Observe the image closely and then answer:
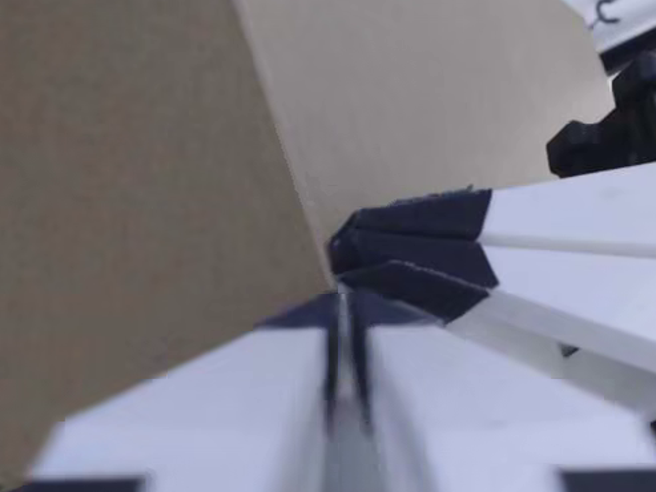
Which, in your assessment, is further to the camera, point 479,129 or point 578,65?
point 578,65

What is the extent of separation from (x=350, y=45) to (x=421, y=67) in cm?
4.4

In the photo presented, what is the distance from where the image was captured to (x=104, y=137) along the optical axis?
193 millimetres

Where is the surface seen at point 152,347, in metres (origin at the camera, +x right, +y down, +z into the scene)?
(-0.039, 0.023, 0.191)

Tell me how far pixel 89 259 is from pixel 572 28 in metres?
0.37

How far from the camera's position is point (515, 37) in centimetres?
36.1

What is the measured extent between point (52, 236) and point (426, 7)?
0.464ft

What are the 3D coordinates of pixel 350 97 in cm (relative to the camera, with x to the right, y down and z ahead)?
(0.5, -3.6, 20.4)

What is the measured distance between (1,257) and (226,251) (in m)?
0.07

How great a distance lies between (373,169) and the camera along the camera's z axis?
20.2 cm

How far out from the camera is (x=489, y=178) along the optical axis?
27.1 cm

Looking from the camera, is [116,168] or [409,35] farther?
[409,35]

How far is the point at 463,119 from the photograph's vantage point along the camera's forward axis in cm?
26.9

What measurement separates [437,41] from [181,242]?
0.422 feet

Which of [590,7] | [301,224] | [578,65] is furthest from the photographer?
[590,7]

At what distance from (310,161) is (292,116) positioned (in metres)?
0.01

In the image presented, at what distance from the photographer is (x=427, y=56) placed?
26.1 centimetres

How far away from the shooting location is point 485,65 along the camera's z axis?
309mm

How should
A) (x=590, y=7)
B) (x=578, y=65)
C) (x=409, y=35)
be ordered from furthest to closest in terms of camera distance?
(x=590, y=7) > (x=578, y=65) > (x=409, y=35)

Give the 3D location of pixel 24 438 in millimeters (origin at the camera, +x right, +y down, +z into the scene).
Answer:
(-76, 48, 214)

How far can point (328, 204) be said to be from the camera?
178mm

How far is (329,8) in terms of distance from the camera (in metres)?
0.21

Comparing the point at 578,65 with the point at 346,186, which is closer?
the point at 346,186
